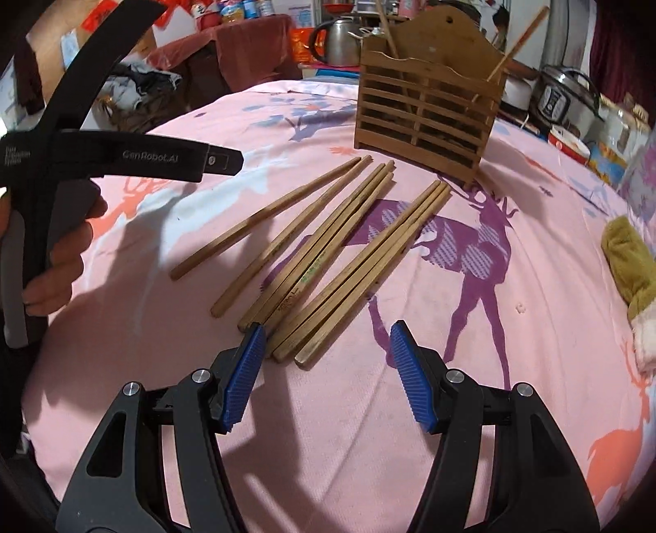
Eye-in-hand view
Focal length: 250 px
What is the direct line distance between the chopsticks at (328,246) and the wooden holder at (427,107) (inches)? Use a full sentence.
The vector from the chopsticks at (328,246) to the wooden holder at (427,107) has a length of 6.7 in.
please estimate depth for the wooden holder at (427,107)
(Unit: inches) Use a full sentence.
Along the camera's viewing axis, the wooden holder at (427,107) is 7.8 in out.
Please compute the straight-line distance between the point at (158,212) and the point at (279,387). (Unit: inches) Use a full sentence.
The 3D distance between the point at (158,212) and the point at (279,387) comes to 7.4 in.
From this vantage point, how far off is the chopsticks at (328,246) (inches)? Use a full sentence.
The chopsticks at (328,246) sits 6.6 in from the camera.
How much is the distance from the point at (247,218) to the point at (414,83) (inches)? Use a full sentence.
The actual distance between the point at (247,218) and the point at (414,83) is close to 7.8 in.
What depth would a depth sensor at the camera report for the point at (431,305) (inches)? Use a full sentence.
Looking through the camera, the point at (431,305) is about 5.5 in away.
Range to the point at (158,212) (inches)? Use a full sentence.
The point at (158,212) is at a depth of 7.5 in.
